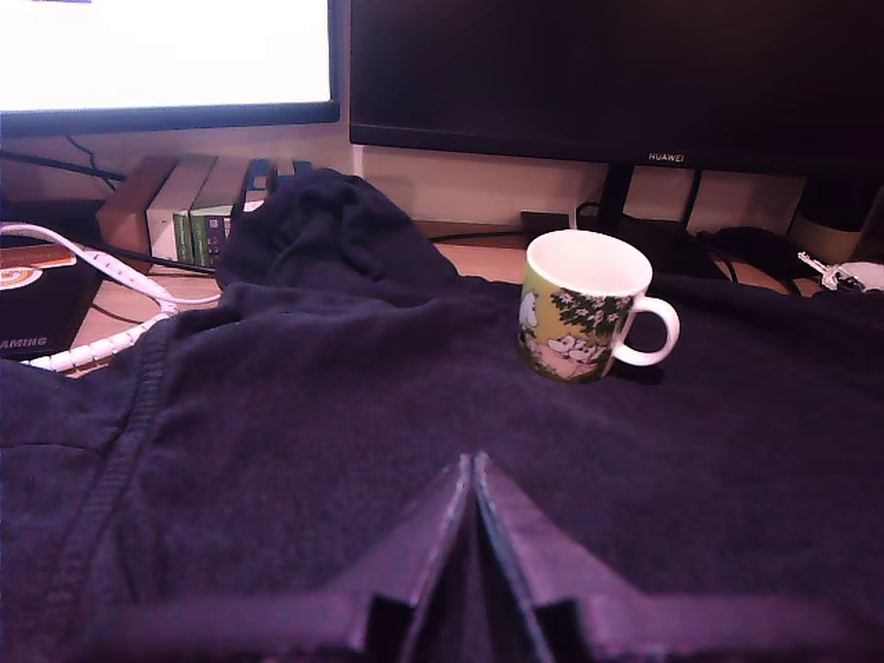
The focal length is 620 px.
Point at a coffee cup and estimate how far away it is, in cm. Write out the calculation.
Pixel: (587, 307)
Edge pixels: (520, 305), (669, 305)
Size in the image = 669 - 520 = 149 px
Real size ≈ 9.5 cm
Distance = focal length · real size / size in the image = 620 · 9.5 / 149 = 39.5 cm
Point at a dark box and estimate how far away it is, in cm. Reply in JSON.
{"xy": [35, 299], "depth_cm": 43.9}
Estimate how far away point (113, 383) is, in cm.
33.0
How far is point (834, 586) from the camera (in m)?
0.302
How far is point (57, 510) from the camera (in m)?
0.267
